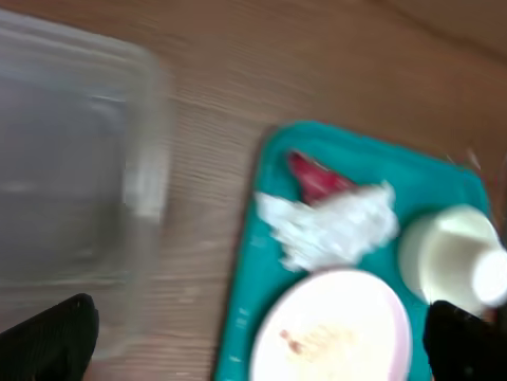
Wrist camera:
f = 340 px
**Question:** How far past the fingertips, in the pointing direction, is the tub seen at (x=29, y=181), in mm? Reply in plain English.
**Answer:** Along where the gripper points, the separation between its tips and the tub seen at (x=29, y=181) is 176 mm.

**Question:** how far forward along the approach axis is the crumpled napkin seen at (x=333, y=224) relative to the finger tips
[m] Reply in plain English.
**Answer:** In the gripper's forward direction, the gap from the tips to the crumpled napkin seen at (x=333, y=224) measures 0.215 m.

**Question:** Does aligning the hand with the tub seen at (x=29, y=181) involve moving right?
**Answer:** no

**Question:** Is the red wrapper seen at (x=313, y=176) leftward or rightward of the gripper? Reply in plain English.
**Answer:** Relative to the gripper, the red wrapper seen at (x=313, y=176) is on the right.

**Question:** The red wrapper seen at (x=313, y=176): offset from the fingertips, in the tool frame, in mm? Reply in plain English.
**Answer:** In the end effector's own frame, reaching the red wrapper seen at (x=313, y=176) takes a move of 49 mm right, 57 mm down and 227 mm forward.

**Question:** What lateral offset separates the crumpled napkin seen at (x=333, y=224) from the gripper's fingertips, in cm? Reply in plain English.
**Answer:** The lateral shift required before the jaws line up with the crumpled napkin seen at (x=333, y=224) is 7.0 cm right.

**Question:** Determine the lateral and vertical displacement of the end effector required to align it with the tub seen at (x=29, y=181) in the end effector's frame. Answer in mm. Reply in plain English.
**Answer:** The alignment correction needed for the tub seen at (x=29, y=181) in the gripper frame is 185 mm left and 40 mm down.

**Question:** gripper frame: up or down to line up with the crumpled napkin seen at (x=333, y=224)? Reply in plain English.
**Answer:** In the gripper's own frame, the vertical direction toward the crumpled napkin seen at (x=333, y=224) is down.

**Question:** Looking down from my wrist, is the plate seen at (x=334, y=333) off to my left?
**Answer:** no

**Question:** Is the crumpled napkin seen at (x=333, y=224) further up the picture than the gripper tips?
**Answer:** Yes.

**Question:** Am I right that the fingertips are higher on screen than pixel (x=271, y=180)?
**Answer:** No.

